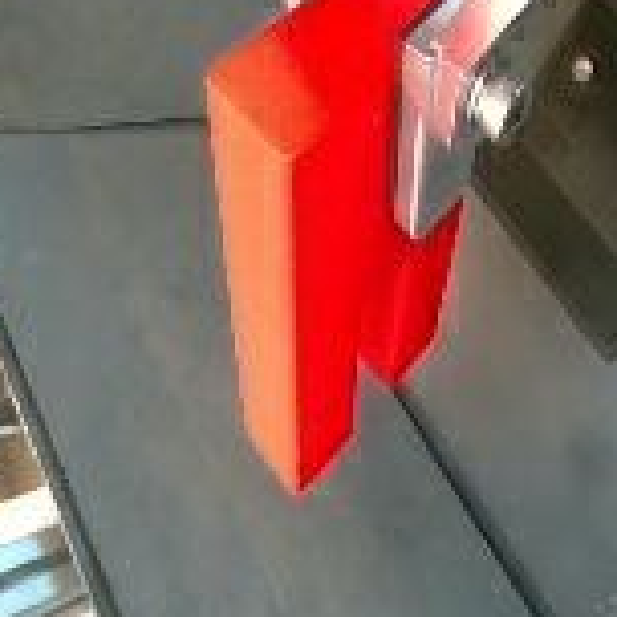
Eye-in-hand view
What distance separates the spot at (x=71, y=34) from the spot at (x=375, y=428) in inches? 12.6 inches or so.
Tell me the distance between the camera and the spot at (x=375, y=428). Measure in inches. Close to 16.5 inches.
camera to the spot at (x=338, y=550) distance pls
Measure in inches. Close to 15.5 inches.
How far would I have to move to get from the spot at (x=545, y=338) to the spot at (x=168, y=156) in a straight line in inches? Estimated: 11.9 inches.
